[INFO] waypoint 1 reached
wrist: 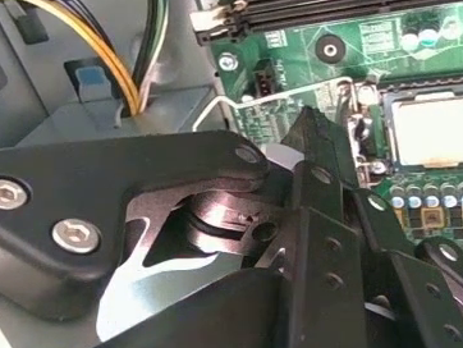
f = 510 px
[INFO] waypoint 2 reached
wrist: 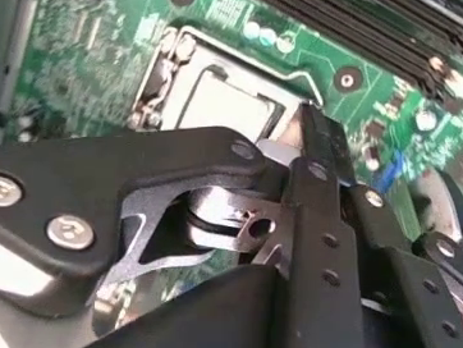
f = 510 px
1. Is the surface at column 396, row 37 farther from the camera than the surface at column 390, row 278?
Yep
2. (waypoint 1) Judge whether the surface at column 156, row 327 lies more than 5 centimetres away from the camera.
Yep
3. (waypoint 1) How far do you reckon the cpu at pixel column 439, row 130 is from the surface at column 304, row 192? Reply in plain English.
From the cpu at pixel column 439, row 130 to the surface at column 304, row 192 it is 10.9 centimetres.
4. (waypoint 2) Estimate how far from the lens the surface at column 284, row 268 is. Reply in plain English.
The camera sees the surface at column 284, row 268 at a depth of 8.9 centimetres.
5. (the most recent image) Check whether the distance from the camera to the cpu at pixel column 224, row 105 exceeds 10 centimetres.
Yep
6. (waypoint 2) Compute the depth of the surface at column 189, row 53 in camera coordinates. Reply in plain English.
The distance between the lens and the surface at column 189, row 53 is 21.1 centimetres.
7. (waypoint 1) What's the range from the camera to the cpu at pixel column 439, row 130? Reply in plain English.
The camera sees the cpu at pixel column 439, row 130 at a depth of 19.6 centimetres.
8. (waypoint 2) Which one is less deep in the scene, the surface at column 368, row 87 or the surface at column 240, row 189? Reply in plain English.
Depth-wise, of the surface at column 368, row 87 and the surface at column 240, row 189, the nearer is the surface at column 240, row 189.
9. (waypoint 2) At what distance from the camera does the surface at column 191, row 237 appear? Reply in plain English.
The z-distance from the camera to the surface at column 191, row 237 is 11.8 centimetres.
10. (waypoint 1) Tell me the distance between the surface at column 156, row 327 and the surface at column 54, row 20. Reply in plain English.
A string stretched from the surface at column 156, row 327 to the surface at column 54, row 20 would measure 20.9 centimetres.
